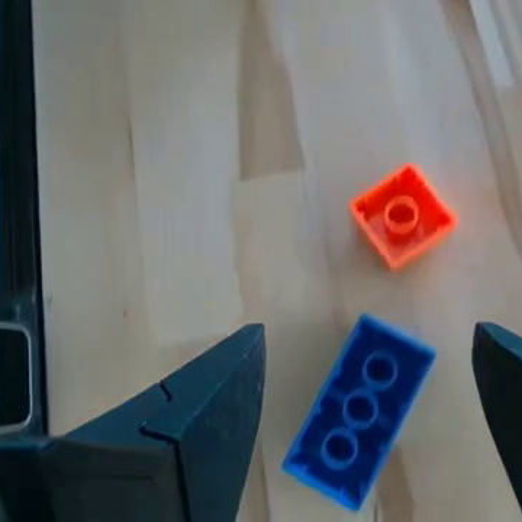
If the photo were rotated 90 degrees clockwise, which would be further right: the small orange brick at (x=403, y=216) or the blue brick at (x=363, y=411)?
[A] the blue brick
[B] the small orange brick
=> B
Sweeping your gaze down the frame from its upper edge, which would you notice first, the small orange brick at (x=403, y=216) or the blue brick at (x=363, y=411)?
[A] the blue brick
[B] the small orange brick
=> B
